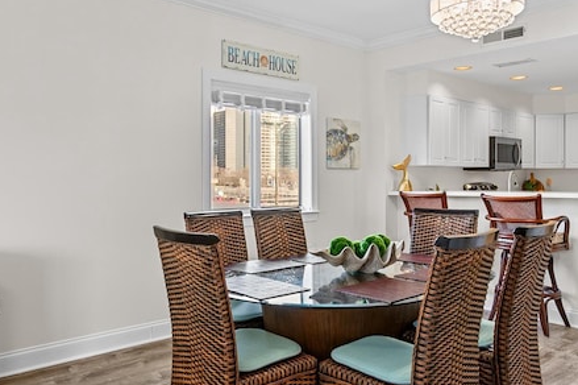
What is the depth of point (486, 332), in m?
2.268
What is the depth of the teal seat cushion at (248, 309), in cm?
273.2
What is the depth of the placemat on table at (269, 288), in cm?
229.9
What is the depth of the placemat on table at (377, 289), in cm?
223.0
